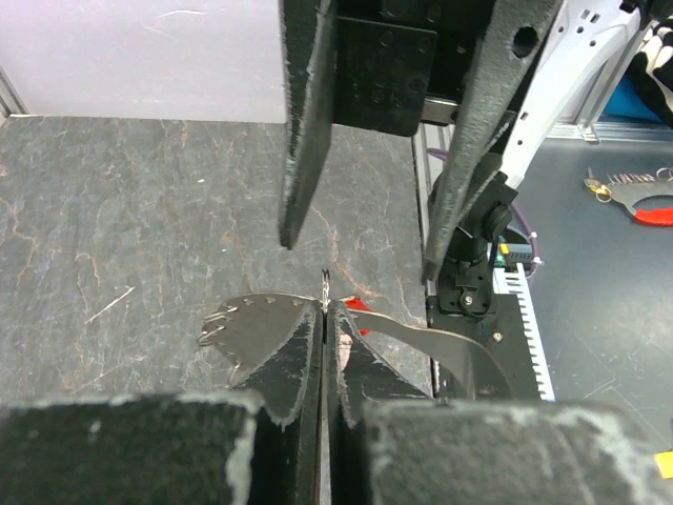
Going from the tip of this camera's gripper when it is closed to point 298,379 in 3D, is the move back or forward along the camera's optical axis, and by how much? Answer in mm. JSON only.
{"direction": "back", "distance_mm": 63}

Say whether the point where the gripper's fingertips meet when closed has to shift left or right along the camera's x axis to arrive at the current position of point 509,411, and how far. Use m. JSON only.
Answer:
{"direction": "right", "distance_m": 0.017}

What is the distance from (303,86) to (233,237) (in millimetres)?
490

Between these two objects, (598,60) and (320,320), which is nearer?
(320,320)

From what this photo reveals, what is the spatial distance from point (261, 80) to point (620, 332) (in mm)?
646

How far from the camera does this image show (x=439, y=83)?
194 mm

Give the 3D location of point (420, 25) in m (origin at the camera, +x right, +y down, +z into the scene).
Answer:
(0.032, -0.086, 0.172)

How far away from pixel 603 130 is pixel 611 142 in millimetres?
28

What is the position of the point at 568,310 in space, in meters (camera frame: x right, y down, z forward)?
(0.286, 0.072, 0.561)

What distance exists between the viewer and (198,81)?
2.527 feet

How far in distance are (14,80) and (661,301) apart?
105.9cm

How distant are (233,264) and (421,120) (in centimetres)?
43.3

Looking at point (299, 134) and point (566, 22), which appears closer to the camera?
point (299, 134)

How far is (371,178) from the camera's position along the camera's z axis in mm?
703

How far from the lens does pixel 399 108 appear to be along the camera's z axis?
0.652ft

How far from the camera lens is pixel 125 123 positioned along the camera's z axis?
2.545 feet

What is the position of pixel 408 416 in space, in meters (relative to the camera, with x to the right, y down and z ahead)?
(0.005, 0.012, 0.033)

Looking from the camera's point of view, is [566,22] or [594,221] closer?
[566,22]

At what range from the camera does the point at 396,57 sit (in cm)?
18.2

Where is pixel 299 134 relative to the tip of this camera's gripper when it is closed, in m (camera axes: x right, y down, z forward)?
(-0.009, -0.059, 0.006)

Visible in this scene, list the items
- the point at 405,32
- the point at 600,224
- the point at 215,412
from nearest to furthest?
the point at 215,412 < the point at 405,32 < the point at 600,224

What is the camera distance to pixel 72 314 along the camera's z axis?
546mm

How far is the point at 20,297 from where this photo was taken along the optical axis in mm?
560

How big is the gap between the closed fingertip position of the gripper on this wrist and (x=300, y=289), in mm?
428

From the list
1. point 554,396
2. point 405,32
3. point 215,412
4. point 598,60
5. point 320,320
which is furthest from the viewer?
point 554,396

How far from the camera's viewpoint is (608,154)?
2.441 feet

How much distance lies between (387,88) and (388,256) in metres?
0.426
